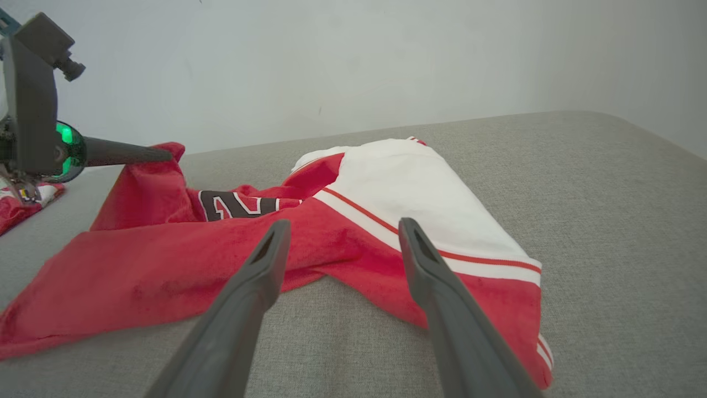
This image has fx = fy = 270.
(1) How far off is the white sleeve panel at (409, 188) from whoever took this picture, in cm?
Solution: It's roughly 20.2 cm from the lens.
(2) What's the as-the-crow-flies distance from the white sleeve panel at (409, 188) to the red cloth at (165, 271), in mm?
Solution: I get 193 mm.
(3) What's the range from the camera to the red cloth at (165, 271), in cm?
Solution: Roughly 19.8 cm.
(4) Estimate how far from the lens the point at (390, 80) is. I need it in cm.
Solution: Its depth is about 56.4 cm.
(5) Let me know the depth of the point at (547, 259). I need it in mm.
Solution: I'd say 190 mm.
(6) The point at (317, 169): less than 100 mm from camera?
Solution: no
